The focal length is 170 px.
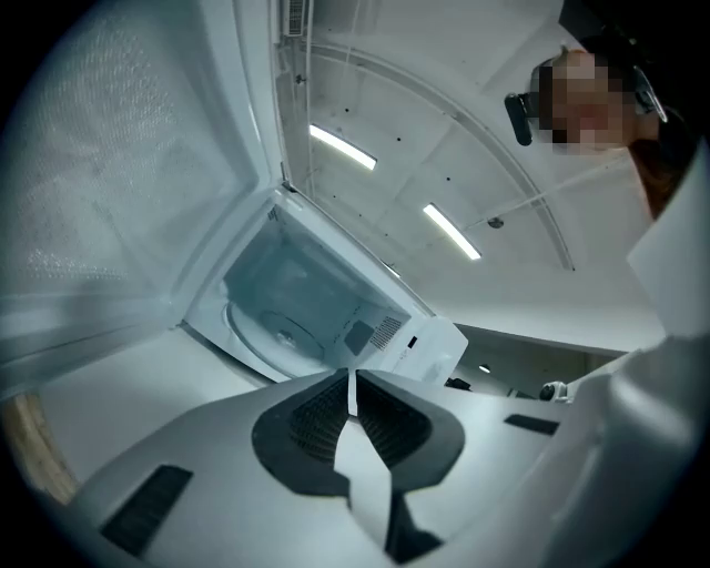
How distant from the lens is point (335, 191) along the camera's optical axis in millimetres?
4444

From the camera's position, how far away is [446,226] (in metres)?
2.370

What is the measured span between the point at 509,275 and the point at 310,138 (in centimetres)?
508.2

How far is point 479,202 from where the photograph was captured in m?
2.294

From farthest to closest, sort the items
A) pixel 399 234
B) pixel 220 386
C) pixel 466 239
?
pixel 399 234, pixel 466 239, pixel 220 386

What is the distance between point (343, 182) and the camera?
3952 millimetres

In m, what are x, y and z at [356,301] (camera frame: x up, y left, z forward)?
(-0.044, 0.002, 0.477)

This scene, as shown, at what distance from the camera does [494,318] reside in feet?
8.336

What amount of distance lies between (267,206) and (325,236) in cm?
8.7

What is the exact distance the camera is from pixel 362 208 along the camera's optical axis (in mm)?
4560

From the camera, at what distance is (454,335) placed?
0.887 feet

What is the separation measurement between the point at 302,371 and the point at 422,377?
0.652 ft

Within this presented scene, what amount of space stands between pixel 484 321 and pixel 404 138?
356.3cm

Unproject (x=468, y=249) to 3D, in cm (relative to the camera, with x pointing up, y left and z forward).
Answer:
(61.9, -185.3, 244.2)

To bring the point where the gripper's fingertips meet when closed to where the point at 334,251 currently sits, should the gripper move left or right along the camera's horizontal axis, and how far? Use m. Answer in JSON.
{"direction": "left", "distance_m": 0.040}

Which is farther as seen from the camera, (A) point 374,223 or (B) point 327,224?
(A) point 374,223

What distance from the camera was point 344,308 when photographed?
18.55 inches

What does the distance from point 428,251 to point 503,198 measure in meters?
2.441

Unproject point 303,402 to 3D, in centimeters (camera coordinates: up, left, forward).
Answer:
(-5.2, 2.4, 6.4)

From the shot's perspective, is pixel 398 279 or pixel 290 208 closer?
pixel 290 208

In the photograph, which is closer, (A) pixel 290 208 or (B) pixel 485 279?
(A) pixel 290 208

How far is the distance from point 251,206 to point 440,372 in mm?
378

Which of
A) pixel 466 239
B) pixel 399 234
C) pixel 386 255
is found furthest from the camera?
pixel 386 255

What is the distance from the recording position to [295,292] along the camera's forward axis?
0.433 m

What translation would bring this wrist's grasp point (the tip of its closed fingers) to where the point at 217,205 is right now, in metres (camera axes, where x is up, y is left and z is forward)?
(0.130, 0.141, 0.013)

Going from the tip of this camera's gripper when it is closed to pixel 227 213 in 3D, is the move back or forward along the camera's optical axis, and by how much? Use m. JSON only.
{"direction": "forward", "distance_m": 0.028}

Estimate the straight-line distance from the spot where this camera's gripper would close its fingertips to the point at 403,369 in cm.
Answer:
19.8
